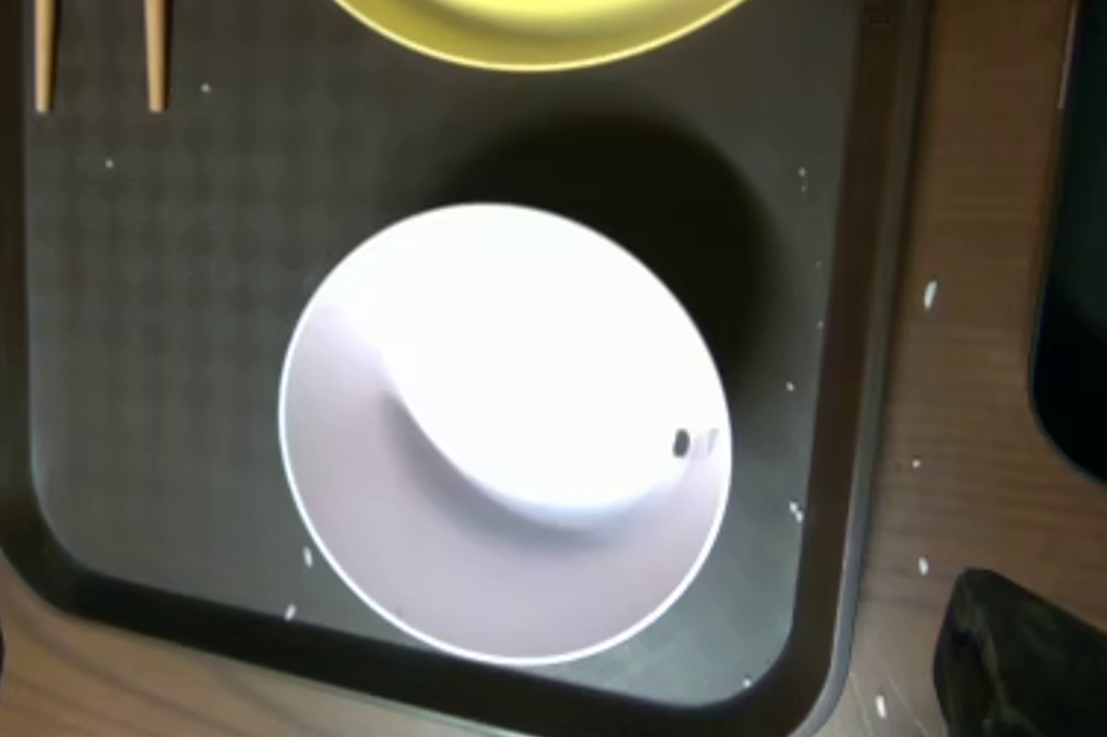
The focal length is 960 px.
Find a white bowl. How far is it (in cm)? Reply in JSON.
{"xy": [506, 424], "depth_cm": 28.6}
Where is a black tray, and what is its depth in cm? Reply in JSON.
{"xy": [165, 224], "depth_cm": 32.4}
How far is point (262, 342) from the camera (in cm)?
31.8
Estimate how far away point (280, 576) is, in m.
0.33
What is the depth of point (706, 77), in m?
0.26
